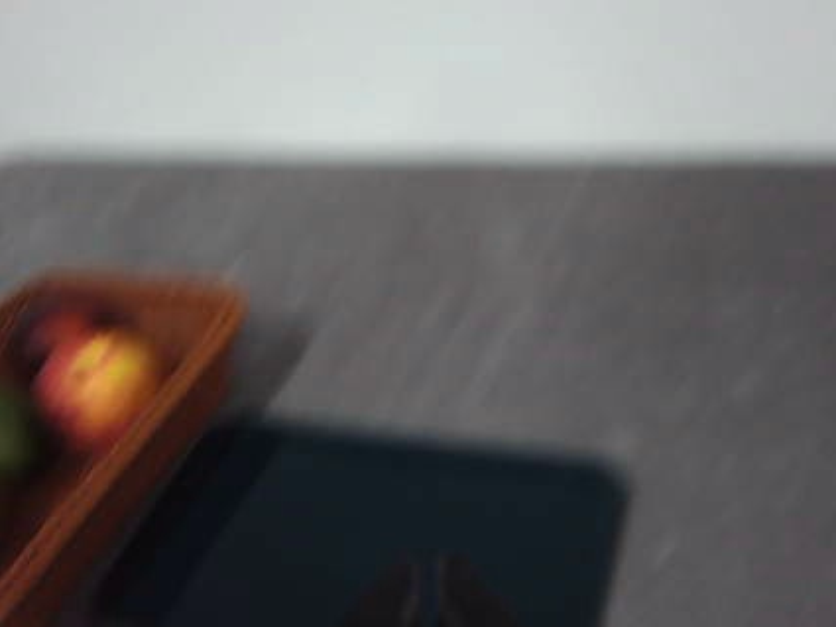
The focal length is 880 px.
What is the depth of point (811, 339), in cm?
53.4
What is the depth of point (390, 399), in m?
0.565
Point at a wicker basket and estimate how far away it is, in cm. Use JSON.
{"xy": [67, 513], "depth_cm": 45.8}
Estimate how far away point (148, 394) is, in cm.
55.0
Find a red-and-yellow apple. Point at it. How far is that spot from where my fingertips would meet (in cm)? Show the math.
Where the fingertips would meet: at (429, 585), depth ≈ 12.3 cm
Red-and-yellow apple: at (99, 380), depth ≈ 53.7 cm
Forward = object depth - fingertip depth = 53.7 - 12.3 = 41.4 cm
Right of the fingertips ≈ -19.7 cm
Down from the fingertips ≈ -2.5 cm
Straight-line distance = sqrt(forward^2 + right^2 + down^2) = sqrt(41.4^2 + (-19.7)^2 + (-2.5)^2) = 45.9 cm
